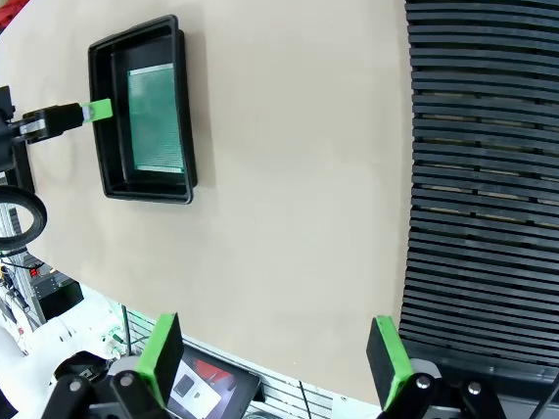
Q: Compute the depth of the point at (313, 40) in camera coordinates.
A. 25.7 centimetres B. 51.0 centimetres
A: A. 25.7 centimetres
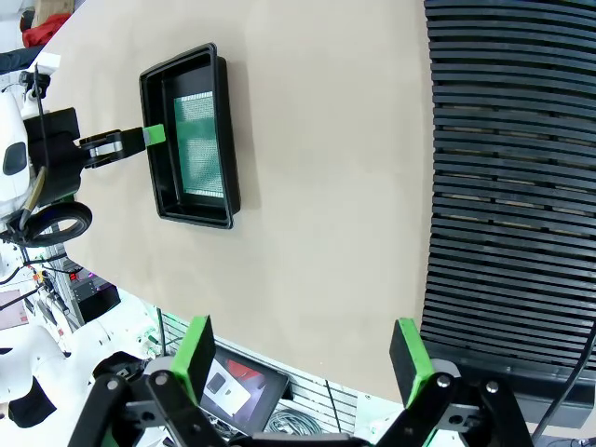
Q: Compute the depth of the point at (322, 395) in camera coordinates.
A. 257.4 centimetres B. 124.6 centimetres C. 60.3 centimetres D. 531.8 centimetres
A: C. 60.3 centimetres
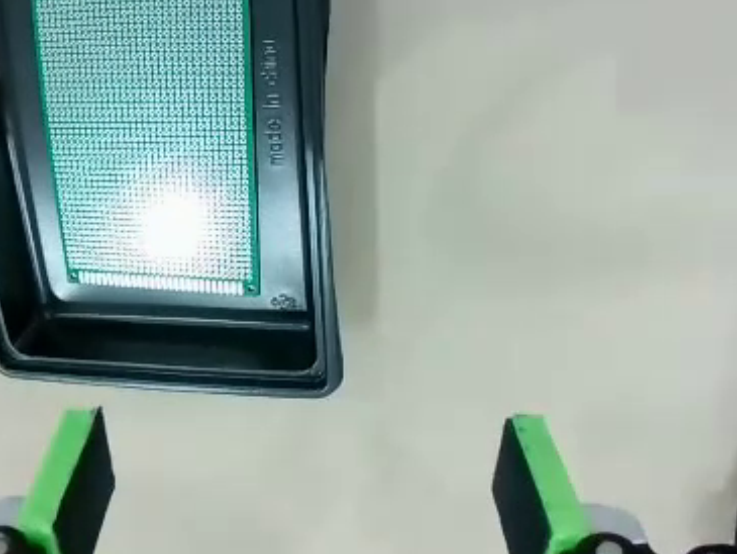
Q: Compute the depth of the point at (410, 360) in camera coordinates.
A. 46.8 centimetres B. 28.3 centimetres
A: B. 28.3 centimetres
